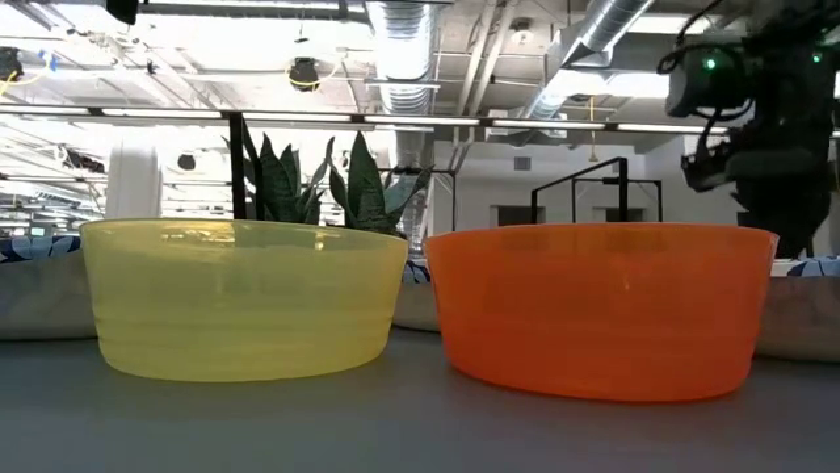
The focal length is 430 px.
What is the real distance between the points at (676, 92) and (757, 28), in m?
0.080
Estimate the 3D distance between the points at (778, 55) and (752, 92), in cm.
3.6
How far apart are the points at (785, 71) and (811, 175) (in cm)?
12.9
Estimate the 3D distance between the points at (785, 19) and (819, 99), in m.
0.076
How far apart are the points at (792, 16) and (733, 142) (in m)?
0.111
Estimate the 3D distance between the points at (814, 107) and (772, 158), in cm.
9.5
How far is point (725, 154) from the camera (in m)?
0.409
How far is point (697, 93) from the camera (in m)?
0.402
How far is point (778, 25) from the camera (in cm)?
37.7
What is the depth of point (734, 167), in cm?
35.3
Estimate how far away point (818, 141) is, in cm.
37.3
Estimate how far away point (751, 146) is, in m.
0.399
